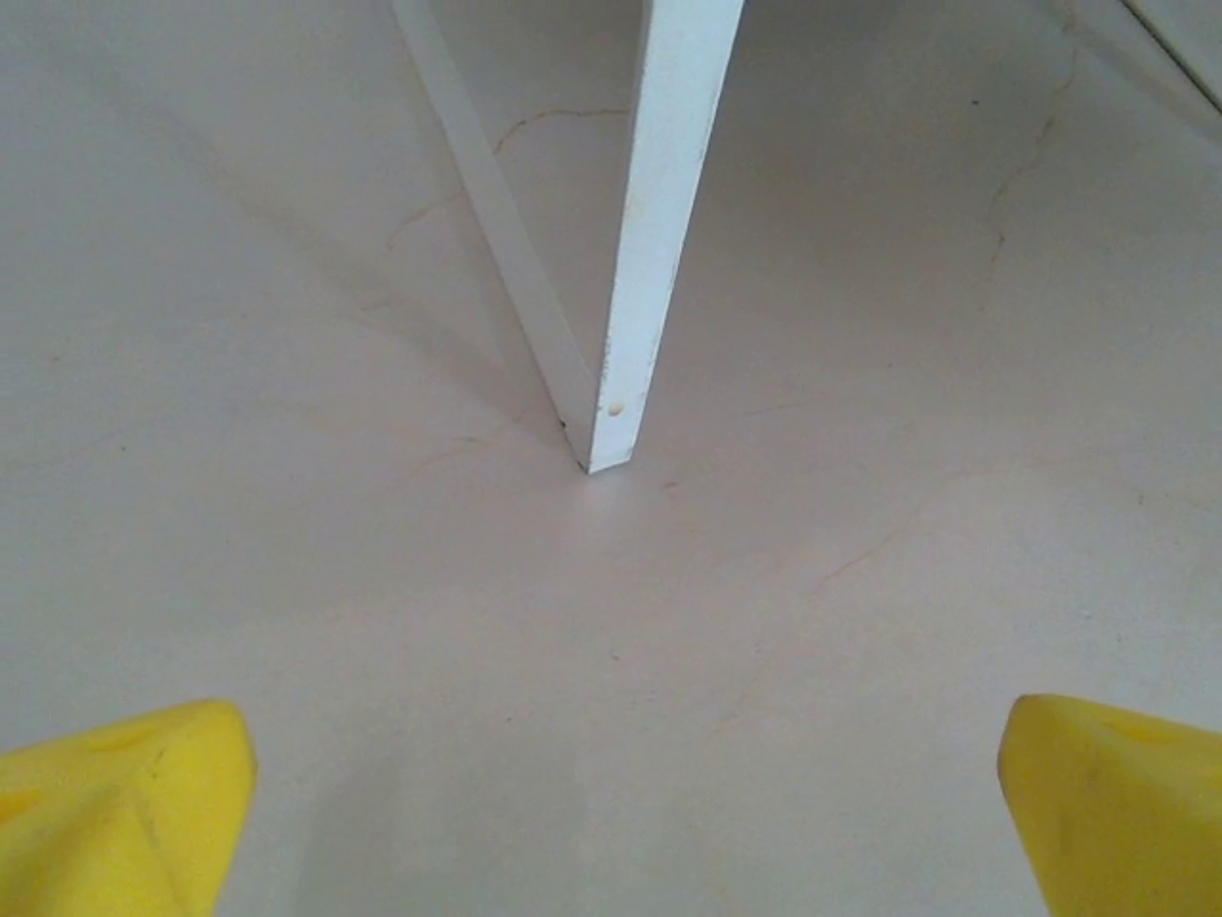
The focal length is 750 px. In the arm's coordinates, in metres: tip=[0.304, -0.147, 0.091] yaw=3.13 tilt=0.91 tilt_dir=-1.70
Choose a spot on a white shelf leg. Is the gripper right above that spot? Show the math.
White shelf leg: pixel (684, 33)
Spot straight below the gripper: (572, 774)
Gap right in the image ≈ 0.001 m
Gap up in the image ≈ 0.069 m
Image right, in the arm's axes = (cos(yaw), sin(yaw)) = (cos(3.13), sin(3.13)) = (-1.000, 0.012)
Image up, in the arm's axes = (-sin(yaw), cos(yaw)) = (-0.012, -1.000)
Move = gap right × image right + gap up × image up = 0.001 × (-1.000, 0.012) + 0.069 × (-0.012, -1.000) = (-0.002, -0.069) m
New position = tip + move = (0.304, -0.147) + (-0.002, -0.069) = (0.302, -0.216) m
Length of the move = √((-0.002)² + (-0.069)²) = 0.069 m
Lined up (within 0.02 m)? 0.069 ≥ 0.02, so no
